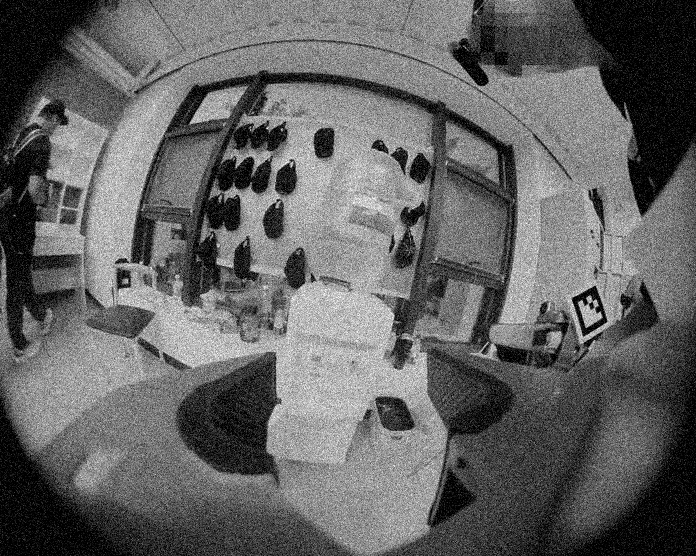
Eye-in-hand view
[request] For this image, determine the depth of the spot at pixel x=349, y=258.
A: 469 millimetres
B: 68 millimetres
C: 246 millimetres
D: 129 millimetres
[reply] A
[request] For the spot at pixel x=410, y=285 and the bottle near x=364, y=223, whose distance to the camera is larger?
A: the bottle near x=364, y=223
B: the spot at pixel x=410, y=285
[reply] B
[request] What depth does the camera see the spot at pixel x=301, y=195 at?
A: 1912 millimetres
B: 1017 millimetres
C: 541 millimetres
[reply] B
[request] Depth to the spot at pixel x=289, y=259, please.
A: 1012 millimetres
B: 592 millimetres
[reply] A
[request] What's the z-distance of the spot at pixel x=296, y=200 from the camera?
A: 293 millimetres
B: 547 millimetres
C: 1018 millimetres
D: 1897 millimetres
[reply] C
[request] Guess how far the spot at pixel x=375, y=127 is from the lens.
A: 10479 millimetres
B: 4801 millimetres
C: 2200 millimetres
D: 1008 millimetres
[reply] D
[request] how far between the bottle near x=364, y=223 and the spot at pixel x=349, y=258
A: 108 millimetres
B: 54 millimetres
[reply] A
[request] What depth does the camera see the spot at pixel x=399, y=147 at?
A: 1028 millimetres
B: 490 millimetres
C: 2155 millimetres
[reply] A
